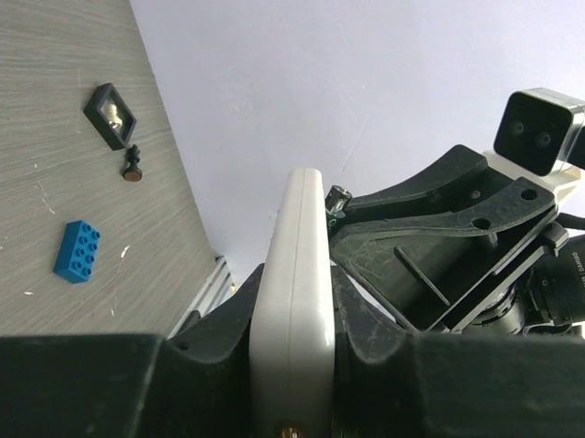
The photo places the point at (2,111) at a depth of 402 mm.
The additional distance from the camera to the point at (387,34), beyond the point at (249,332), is 641 mm.
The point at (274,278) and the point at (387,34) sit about 747 mm from each other.
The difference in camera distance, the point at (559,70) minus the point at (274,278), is 624 mm.
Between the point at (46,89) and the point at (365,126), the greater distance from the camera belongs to the point at (365,126).
